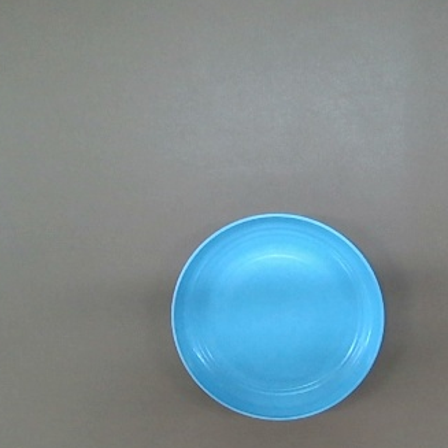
Looking at the blue plate, how wide is it? [centimeters] 19.8 cm
